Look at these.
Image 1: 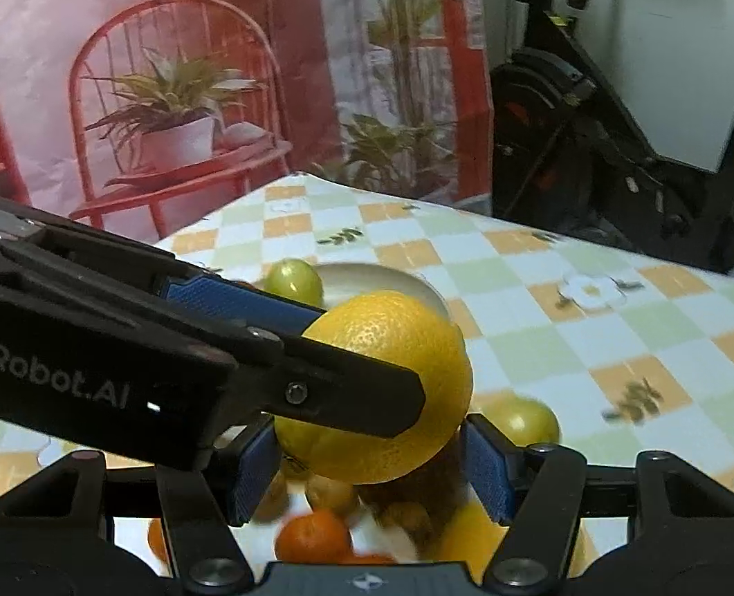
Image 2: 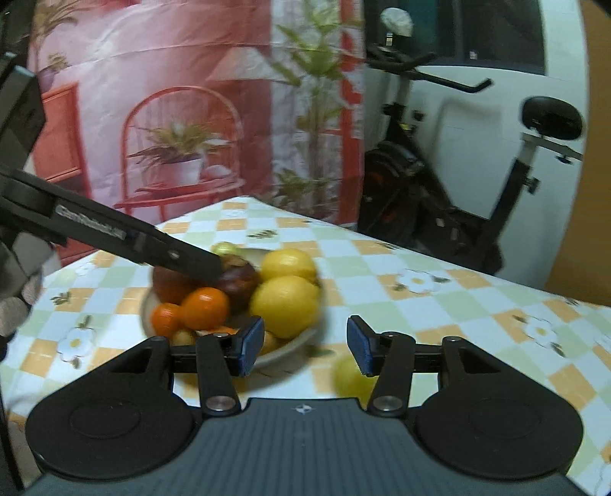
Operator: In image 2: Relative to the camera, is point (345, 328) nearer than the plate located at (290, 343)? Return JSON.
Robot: {"estimate": false}
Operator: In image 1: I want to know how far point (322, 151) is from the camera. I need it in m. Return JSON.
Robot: {"estimate_m": 1.03}
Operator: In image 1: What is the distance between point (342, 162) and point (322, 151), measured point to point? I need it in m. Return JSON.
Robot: {"estimate_m": 0.05}
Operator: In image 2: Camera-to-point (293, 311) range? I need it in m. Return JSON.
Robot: {"estimate_m": 0.22}
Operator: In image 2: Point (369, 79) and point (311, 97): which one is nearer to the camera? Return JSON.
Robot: {"estimate": "point (311, 97)"}
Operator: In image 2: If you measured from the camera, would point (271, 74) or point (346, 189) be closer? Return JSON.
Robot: {"estimate": "point (271, 74)"}
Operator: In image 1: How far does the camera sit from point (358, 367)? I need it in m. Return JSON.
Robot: {"estimate_m": 0.10}
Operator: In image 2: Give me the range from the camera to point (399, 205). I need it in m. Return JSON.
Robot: {"estimate_m": 1.11}
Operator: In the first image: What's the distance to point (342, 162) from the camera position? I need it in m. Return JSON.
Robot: {"estimate_m": 1.06}
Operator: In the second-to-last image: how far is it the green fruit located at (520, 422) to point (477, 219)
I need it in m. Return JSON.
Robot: {"estimate_m": 0.32}
